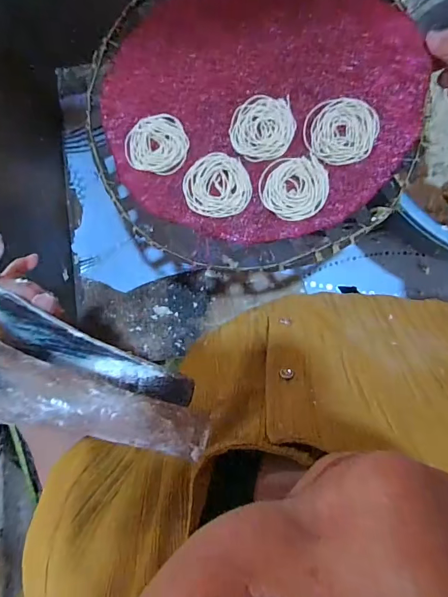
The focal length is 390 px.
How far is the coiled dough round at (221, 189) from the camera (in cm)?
45.3
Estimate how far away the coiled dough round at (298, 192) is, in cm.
44.1
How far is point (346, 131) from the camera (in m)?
0.43
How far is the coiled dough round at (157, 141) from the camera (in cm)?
46.4
